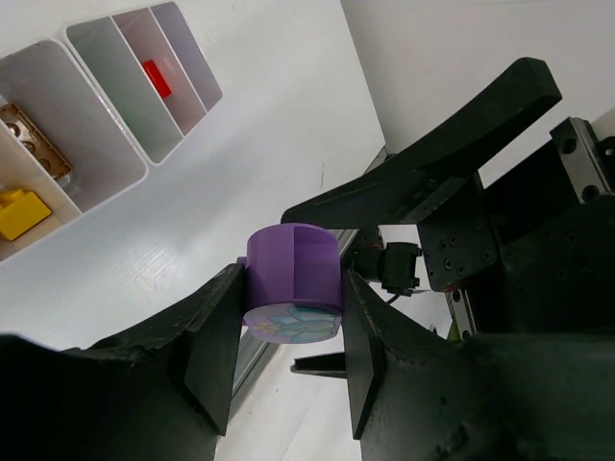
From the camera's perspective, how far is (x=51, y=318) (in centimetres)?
33.3

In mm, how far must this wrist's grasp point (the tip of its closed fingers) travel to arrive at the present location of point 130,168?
174

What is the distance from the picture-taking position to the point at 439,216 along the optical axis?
193 millimetres

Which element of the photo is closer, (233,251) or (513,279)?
(513,279)

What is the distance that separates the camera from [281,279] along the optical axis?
0.136 m

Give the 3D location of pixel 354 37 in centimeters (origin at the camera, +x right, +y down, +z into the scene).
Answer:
(9.0, -37.9, 72.4)

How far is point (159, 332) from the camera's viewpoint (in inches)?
3.19

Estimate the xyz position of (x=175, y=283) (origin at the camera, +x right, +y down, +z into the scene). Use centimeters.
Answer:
(-15.0, 5.7, 42.8)

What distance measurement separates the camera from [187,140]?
432 millimetres

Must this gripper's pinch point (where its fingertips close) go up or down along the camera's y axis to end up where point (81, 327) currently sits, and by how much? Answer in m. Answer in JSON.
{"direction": "down", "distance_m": 0.071}

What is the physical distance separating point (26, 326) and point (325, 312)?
308mm

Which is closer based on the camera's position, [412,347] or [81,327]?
[412,347]

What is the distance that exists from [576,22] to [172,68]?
0.573 m

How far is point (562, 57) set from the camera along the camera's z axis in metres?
0.575

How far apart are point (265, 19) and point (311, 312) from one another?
1.645 ft

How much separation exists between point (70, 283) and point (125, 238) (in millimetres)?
65

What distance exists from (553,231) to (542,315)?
0.031 meters

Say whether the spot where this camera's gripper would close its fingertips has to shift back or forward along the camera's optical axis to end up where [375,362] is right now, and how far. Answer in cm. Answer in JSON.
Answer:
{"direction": "back", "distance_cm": 7.6}

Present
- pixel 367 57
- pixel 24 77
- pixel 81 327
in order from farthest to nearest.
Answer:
pixel 367 57
pixel 81 327
pixel 24 77

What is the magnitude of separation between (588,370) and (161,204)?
42.4 centimetres

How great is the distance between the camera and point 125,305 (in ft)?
1.259

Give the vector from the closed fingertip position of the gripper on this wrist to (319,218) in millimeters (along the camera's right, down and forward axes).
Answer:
(12, -24, 35)

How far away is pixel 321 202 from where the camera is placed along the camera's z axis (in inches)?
6.78

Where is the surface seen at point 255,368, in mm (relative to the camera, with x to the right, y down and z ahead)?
(-75, 191, 536)

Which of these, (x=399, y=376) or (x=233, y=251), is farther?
(x=233, y=251)

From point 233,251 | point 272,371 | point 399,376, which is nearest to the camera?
point 399,376

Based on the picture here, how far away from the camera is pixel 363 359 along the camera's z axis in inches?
3.46
